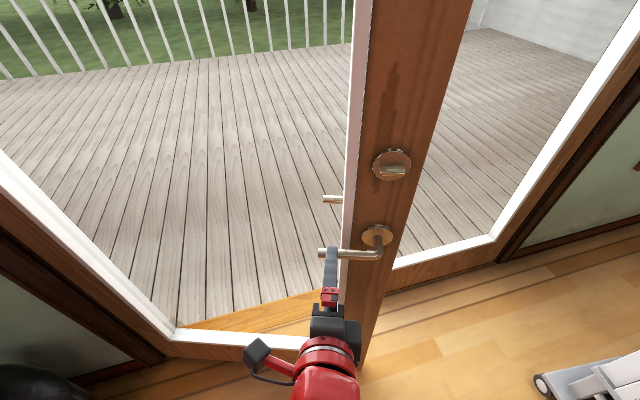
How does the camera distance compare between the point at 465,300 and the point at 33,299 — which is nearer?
the point at 33,299

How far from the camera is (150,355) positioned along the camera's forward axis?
3.787 ft

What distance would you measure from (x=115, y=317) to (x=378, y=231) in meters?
0.985

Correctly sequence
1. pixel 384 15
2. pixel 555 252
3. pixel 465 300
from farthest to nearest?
pixel 555 252 → pixel 465 300 → pixel 384 15

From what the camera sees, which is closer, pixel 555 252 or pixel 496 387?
pixel 496 387

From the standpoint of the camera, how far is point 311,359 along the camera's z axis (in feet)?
0.931

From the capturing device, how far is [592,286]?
145.7cm

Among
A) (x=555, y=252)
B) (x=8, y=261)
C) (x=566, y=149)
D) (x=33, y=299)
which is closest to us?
(x=8, y=261)

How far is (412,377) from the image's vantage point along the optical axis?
1177 mm

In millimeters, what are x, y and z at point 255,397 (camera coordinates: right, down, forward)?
(-266, 816, 1137)

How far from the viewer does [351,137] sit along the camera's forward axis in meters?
0.386

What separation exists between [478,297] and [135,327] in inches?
61.17

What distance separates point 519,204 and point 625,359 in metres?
0.591

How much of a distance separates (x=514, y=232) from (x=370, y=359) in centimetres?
94.4

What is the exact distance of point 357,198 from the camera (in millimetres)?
472

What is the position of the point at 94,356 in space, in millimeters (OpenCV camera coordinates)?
(-879, 610, 1073)

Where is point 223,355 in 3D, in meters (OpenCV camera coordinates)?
(-0.410, 0.661, 1.170)

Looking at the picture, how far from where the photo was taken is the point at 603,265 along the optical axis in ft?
5.068

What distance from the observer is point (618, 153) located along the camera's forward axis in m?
1.140

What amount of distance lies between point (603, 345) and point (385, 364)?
100.3 centimetres

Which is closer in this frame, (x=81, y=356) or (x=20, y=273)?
(x=20, y=273)

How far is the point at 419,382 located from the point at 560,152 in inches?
42.07

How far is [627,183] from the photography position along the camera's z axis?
136.0 cm
